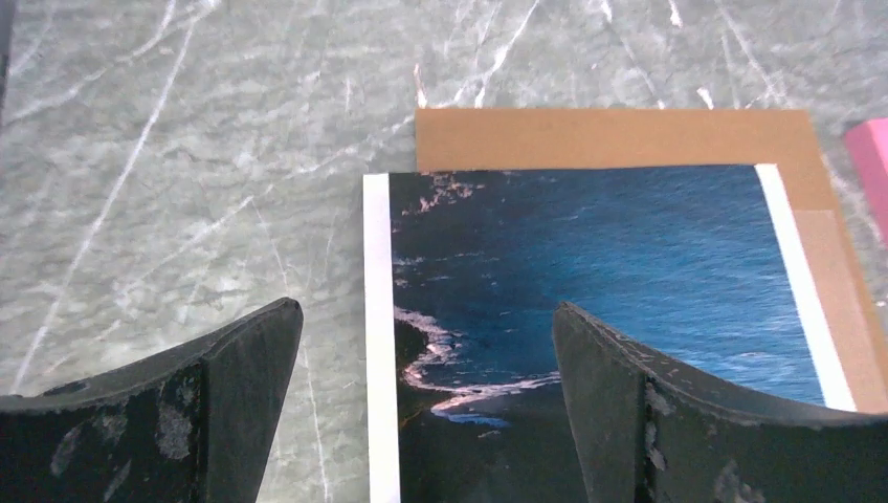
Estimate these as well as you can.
The brown backing board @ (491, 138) closer than 14 inches to the fingertips? Yes.
